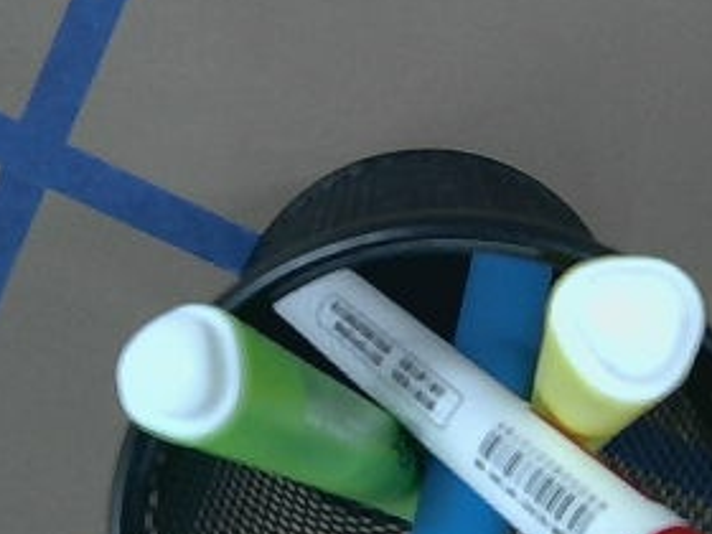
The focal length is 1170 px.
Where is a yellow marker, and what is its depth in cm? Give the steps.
Pixel: (626, 319)
Edge pixels: (544, 338), (689, 366)
Apparent span = √((689 - 544)² + (366 - 338)²) = 148 px
Actual span ≈ 1.7 cm
Depth = focal length × actual span / apparent span = 1170 × 1.7 / 148 = 13.4 cm
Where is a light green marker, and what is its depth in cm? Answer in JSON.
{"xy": [202, 377], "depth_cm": 12.3}
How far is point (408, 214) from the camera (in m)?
0.167
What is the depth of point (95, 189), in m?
0.233
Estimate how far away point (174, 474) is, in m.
0.188
